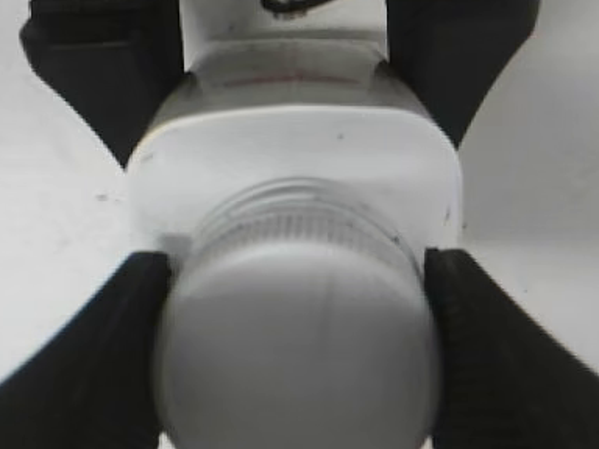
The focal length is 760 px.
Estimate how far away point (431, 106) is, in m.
0.15
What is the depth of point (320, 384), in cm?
9.4
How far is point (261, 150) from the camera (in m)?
0.12
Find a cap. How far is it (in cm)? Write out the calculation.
Pixel: (301, 382)
Opposite edges: (158, 346), (435, 346)
Span in pixels = 435 - 158 = 277 px
Real span ~ 3.5 cm
Depth = focal length * real span / span in pixels = 760 * 3.5 / 277 = 9.6 cm
